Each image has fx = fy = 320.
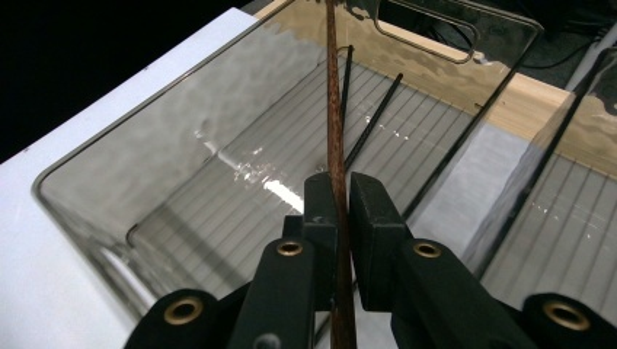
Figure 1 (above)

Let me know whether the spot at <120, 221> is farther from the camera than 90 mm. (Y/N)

Y

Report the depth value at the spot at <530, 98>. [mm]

About 275 mm from the camera.

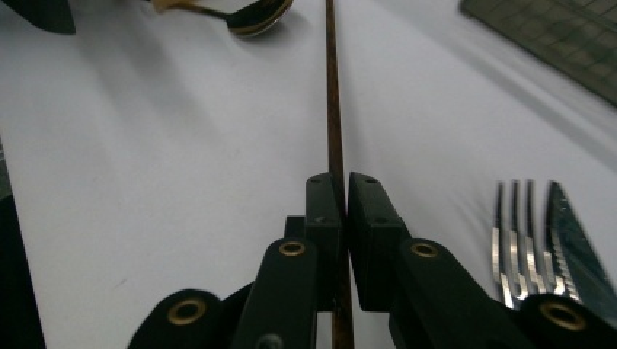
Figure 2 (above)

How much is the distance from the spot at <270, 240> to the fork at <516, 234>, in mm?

About 100 mm, straight-line.

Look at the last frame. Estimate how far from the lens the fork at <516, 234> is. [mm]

The camera is 126 mm from the fork at <516, 234>.

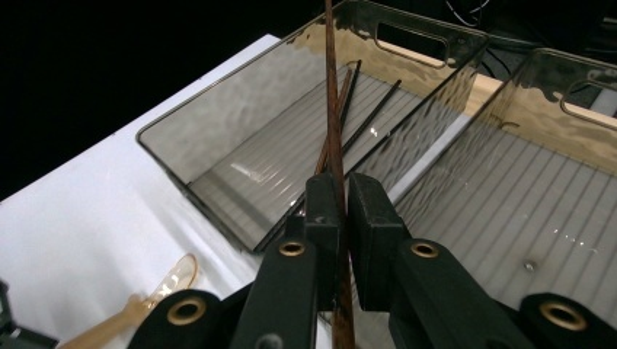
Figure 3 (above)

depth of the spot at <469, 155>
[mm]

Roughly 255 mm from the viewpoint.

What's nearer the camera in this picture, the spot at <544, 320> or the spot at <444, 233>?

the spot at <544, 320>

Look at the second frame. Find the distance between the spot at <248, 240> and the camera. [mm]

It's roughly 134 mm from the lens.

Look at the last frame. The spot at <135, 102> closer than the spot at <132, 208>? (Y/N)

N

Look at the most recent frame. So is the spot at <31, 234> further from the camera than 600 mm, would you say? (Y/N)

N

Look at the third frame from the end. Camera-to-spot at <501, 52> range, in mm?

The camera is 216 mm from the spot at <501, 52>.

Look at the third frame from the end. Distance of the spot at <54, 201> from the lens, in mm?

The depth is 159 mm.

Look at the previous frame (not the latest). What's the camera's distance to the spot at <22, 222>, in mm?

145 mm or so.

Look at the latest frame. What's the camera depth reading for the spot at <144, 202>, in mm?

299 mm or so.

